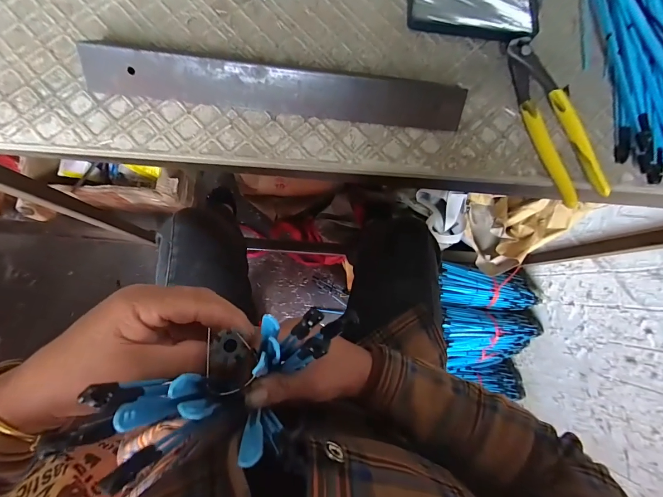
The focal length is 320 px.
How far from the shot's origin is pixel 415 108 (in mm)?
286

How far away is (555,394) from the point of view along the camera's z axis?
0.844 meters

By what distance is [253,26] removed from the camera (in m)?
0.295

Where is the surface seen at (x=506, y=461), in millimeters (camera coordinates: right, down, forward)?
(141, 171, 260)

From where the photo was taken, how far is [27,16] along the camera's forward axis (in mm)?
273

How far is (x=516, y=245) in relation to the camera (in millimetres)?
767

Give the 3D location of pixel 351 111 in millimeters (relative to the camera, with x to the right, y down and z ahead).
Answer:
(18, -122, 288)

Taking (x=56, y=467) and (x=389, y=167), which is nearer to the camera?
(x=389, y=167)

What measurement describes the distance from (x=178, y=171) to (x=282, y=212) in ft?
1.028

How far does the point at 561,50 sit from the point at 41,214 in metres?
1.099

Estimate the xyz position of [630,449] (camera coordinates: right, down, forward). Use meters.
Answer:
(0.598, 0.402, 0.647)

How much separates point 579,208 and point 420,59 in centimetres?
63.5

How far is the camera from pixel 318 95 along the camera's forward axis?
0.277 m

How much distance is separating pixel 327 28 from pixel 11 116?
27.5cm

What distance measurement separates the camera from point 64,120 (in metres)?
0.264

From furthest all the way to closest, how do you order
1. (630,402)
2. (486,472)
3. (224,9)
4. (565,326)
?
1. (565,326)
2. (630,402)
3. (224,9)
4. (486,472)

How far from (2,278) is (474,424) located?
4.106 feet

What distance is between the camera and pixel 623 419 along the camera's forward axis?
2.179ft

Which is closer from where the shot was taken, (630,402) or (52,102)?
(52,102)

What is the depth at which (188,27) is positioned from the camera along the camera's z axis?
0.289m

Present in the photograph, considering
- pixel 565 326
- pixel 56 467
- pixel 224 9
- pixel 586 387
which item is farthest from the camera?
pixel 565 326

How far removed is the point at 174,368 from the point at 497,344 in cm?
87.1

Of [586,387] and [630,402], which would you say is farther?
[586,387]
